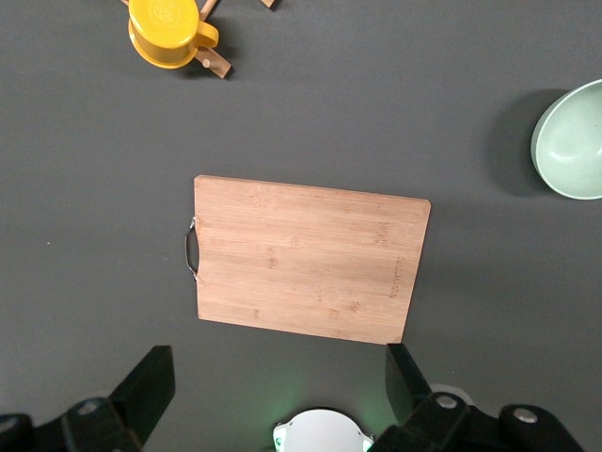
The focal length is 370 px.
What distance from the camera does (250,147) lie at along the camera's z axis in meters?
0.50

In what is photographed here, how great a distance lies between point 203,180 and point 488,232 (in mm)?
407

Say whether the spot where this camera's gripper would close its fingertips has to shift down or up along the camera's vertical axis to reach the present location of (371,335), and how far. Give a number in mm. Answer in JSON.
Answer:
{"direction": "down", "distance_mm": 104}

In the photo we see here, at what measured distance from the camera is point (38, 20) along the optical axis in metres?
0.47

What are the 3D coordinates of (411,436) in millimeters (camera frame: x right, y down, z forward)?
(25, 48, 84)

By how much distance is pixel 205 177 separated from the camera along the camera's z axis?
517 millimetres

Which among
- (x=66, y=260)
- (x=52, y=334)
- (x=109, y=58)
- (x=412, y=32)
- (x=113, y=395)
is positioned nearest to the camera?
(x=113, y=395)

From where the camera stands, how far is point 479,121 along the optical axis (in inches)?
18.13

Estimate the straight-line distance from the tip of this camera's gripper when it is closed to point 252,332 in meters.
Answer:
0.46

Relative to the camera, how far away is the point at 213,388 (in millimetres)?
659

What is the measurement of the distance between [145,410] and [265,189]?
404 millimetres

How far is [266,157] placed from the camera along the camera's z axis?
50.4 centimetres

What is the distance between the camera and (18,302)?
0.64m

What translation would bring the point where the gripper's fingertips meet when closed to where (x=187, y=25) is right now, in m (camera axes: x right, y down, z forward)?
(-0.108, -0.270, 0.204)

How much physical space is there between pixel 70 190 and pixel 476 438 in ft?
2.03

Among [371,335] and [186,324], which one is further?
[186,324]

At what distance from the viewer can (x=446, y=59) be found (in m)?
0.44

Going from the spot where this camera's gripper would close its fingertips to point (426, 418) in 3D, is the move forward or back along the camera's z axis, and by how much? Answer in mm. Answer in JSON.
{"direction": "back", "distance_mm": 67}

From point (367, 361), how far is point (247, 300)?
222 millimetres

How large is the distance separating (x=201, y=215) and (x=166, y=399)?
411 millimetres

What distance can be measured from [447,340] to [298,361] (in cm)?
24.5

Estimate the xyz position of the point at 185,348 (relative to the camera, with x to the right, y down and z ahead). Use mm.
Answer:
(-206, 207, 634)

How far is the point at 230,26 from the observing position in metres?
0.45

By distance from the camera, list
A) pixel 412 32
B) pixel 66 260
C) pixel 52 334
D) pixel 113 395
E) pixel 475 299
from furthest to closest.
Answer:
pixel 52 334, pixel 66 260, pixel 475 299, pixel 412 32, pixel 113 395

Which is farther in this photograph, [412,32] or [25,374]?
[25,374]

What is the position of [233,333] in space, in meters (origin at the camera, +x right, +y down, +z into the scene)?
(-0.118, 0.174, 0.612)

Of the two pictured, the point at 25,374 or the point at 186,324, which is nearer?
the point at 186,324
